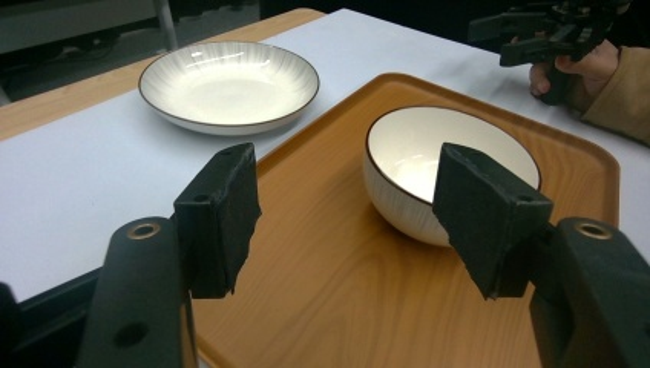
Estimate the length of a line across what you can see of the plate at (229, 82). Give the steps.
True size: about 17.4 cm
Edge pixels: (140, 88), (318, 88)
Size in pixels = 318 - 140 = 178 px
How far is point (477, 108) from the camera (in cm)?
39.1
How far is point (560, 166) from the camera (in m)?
0.33
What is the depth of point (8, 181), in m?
0.26
